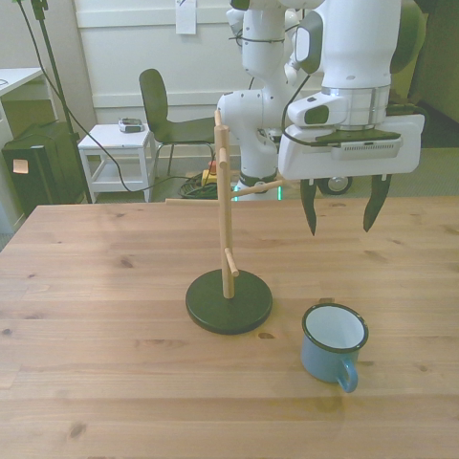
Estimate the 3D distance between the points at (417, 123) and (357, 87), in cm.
10.6
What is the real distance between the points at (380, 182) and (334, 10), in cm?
24.2
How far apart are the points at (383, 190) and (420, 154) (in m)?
0.07
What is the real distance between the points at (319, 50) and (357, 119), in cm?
10.9
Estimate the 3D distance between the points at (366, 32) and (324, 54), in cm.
6.8
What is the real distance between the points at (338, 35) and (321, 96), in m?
0.08
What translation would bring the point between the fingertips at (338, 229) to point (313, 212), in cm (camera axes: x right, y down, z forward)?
-4.9, -2.5, -2.5
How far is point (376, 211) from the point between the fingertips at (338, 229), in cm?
6.1
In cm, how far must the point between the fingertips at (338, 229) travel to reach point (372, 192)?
7.7
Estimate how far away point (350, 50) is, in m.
0.45
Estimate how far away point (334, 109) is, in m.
0.48
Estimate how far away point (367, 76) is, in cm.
45.7
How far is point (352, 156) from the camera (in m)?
0.53
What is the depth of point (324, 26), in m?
0.49
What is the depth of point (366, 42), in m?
0.44
